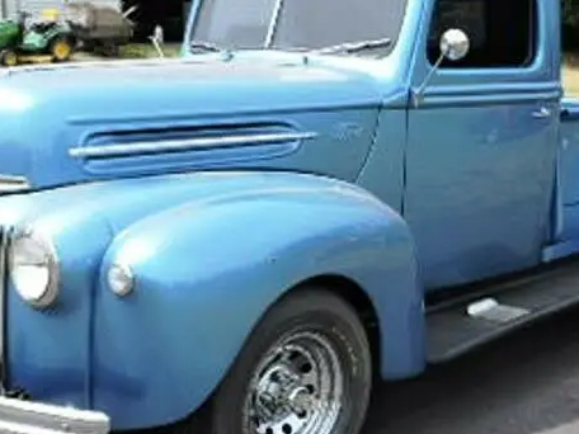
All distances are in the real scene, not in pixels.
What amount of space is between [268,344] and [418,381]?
186 centimetres

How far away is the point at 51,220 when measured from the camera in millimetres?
3812

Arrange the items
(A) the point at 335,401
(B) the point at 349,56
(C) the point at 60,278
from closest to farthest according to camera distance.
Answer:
(C) the point at 60,278 → (A) the point at 335,401 → (B) the point at 349,56

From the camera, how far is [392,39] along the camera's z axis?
520 centimetres

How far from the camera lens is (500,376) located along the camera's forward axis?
19.0 ft

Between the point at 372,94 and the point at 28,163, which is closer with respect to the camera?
the point at 28,163

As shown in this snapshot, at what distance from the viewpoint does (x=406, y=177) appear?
5.15 meters

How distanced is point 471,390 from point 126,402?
2.28m

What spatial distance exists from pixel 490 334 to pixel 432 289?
1.34 feet

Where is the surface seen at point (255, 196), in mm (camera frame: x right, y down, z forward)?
(-119, -74, 4172)

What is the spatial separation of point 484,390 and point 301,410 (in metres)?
1.50

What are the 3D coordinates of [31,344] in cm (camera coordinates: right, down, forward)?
(-85, 42, 385)

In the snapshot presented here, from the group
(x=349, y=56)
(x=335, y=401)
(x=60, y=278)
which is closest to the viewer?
(x=60, y=278)

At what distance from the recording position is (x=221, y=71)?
4896mm

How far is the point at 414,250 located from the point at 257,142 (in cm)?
75

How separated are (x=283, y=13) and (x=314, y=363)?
1.92 metres

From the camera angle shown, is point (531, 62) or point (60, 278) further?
point (531, 62)

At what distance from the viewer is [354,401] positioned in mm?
4439

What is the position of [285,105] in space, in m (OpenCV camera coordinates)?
(-0.02, -0.44, 4.71)

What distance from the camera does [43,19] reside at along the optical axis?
80.5 ft

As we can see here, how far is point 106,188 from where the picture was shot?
4.14 meters

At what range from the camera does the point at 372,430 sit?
5.01 meters
